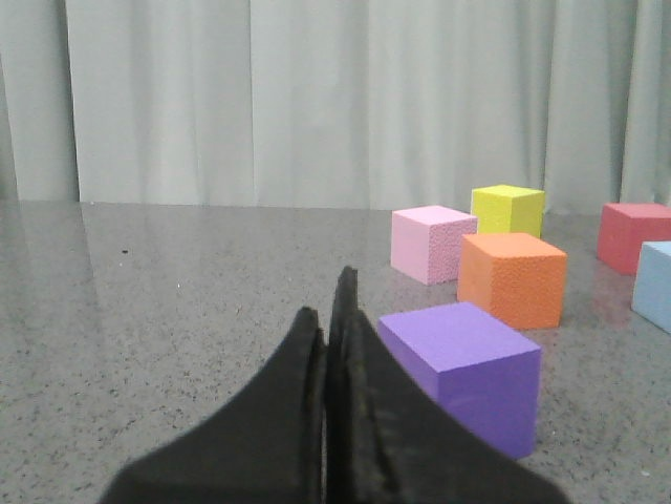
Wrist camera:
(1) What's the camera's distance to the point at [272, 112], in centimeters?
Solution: 77.9
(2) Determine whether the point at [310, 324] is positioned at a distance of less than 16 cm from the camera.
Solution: Yes
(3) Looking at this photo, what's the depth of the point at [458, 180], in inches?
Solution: 30.8
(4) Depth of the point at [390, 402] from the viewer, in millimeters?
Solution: 78
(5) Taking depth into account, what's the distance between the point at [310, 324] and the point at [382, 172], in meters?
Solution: 0.690
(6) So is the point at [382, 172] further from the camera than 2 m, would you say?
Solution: No
